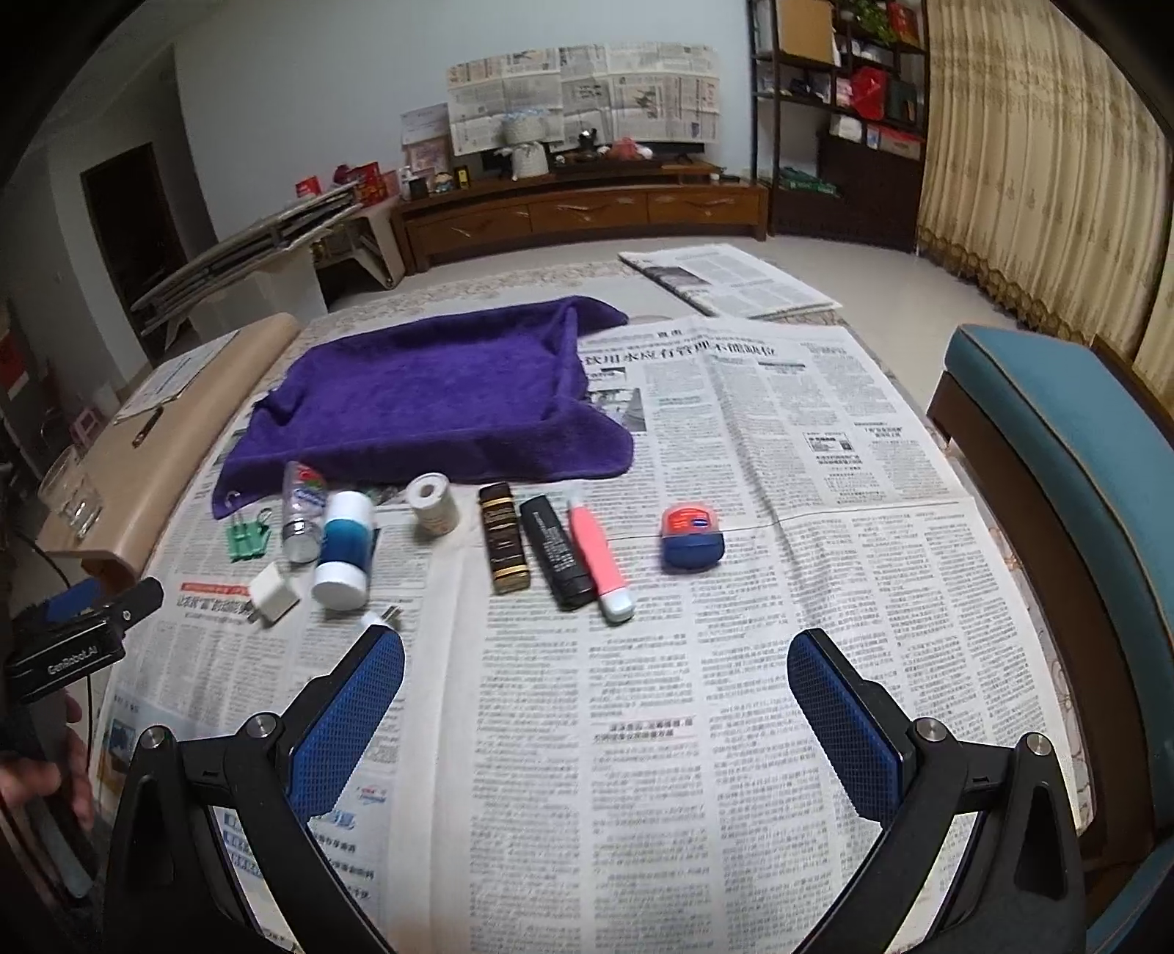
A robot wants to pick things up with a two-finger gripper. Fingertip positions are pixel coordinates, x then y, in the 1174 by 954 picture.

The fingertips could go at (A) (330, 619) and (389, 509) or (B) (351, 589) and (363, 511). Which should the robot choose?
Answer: A

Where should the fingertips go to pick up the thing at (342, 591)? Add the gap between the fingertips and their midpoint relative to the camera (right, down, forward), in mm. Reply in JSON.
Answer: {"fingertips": [[310, 575], [406, 547]], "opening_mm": 77, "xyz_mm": [-158, 40, 267]}

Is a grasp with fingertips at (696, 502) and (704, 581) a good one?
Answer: Yes

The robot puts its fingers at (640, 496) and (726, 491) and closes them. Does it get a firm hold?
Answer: No

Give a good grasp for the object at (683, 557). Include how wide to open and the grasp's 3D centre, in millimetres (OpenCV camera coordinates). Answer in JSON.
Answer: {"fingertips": [[643, 542], [736, 537]], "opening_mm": 56, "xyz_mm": [56, 23, 262]}

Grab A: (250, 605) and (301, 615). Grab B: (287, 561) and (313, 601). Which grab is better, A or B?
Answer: A

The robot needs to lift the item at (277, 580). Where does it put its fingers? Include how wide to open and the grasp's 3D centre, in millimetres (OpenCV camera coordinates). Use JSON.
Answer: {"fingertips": [[245, 601], [321, 583]], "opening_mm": 75, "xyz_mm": [-219, 64, 256]}

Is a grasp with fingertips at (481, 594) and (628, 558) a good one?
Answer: Yes

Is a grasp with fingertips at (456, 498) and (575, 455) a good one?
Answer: No

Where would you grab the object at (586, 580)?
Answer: [[475, 575], [615, 525]]

